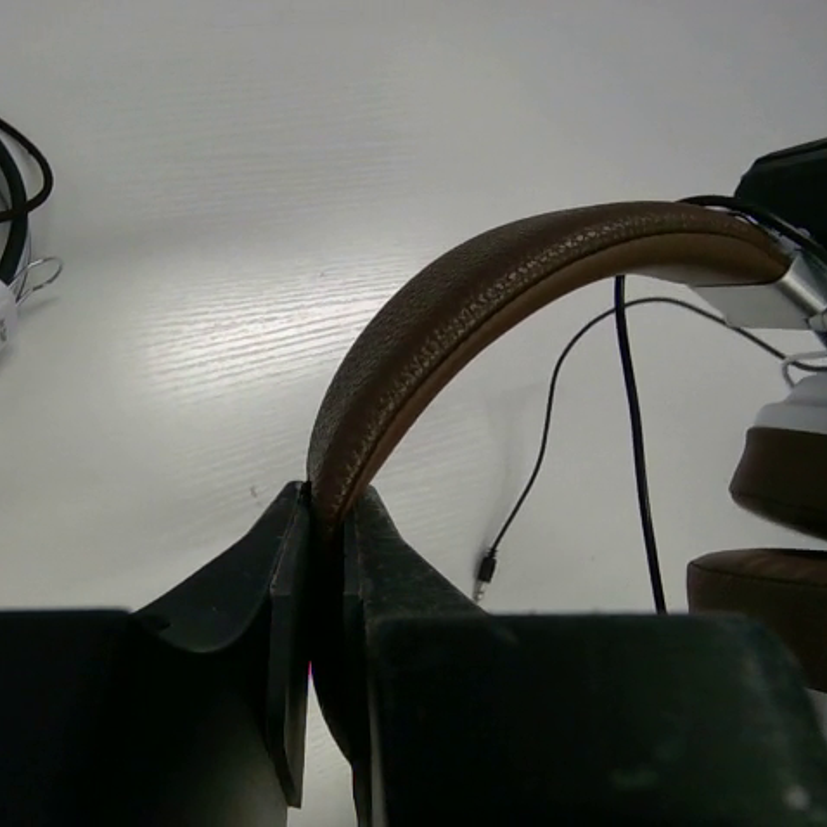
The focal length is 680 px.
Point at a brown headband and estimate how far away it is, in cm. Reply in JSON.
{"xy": [519, 265], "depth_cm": 12.6}
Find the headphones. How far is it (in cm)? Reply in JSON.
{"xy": [824, 462], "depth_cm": 18.6}
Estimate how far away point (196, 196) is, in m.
0.384
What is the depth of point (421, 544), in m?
0.387
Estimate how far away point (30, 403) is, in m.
0.338
